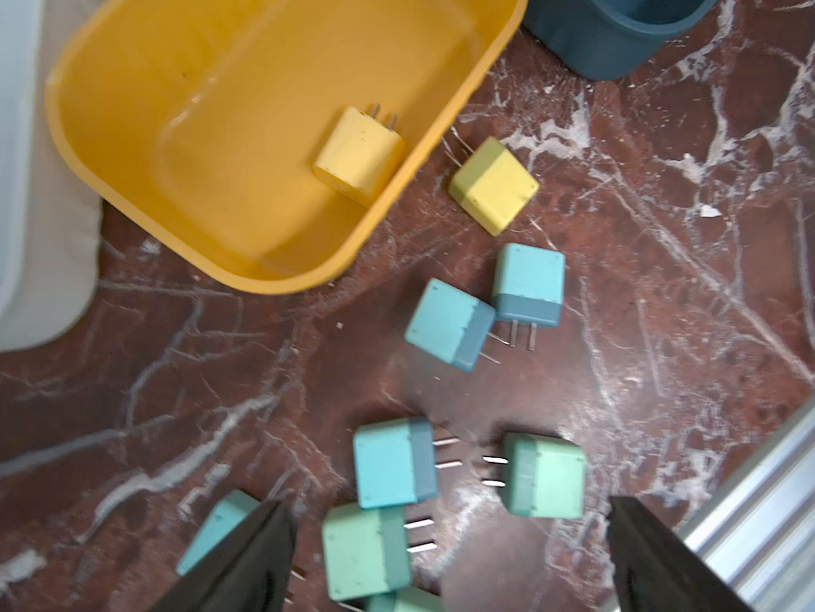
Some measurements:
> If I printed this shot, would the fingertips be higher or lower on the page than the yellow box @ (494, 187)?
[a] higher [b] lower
[b]
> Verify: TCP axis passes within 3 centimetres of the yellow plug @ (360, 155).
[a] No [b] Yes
[a]
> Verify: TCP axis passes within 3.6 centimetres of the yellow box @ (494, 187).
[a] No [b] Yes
[a]
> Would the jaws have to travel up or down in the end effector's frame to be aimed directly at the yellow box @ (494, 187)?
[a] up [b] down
[a]
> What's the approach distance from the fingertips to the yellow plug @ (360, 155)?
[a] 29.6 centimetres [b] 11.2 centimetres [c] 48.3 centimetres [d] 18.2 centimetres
[d]
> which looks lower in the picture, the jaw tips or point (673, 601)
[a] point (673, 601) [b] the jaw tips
[a]
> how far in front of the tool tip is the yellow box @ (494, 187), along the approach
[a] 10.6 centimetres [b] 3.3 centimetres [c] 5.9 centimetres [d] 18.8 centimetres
[d]
